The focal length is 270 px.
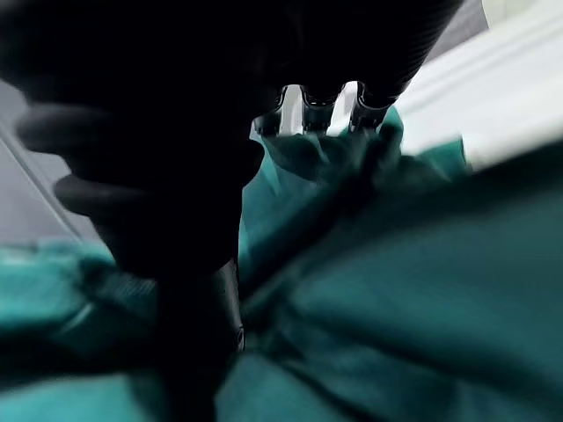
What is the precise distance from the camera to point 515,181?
7.3 centimetres

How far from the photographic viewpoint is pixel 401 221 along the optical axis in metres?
0.10

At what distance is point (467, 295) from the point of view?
84 millimetres

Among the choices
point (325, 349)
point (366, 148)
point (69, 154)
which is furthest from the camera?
point (366, 148)

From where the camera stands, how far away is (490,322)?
0.07 meters

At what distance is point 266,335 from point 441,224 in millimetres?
75

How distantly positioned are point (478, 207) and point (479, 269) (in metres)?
0.02

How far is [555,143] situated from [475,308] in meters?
0.05

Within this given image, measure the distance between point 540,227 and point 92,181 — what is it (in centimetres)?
11.2

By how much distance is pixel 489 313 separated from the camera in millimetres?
73

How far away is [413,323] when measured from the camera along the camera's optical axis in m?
0.08

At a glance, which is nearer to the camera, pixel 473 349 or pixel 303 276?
pixel 473 349

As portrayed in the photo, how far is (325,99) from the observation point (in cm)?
10.9

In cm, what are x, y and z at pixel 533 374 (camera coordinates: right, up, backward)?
(5.4, -3.2, -5.4)

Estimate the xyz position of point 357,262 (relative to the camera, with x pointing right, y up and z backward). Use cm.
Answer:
(3.1, -1.6, -10.1)

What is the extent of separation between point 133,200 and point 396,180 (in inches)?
3.53

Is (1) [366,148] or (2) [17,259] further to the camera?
(1) [366,148]

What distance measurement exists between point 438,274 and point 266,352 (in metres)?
0.07

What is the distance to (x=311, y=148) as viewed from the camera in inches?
3.74

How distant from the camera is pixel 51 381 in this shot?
60 millimetres

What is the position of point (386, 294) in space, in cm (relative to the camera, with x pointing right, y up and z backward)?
(3.8, -2.5, -9.1)

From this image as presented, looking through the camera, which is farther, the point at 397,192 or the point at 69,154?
the point at 397,192

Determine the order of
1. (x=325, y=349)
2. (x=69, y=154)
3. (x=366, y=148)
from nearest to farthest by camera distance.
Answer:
1. (x=69, y=154)
2. (x=325, y=349)
3. (x=366, y=148)
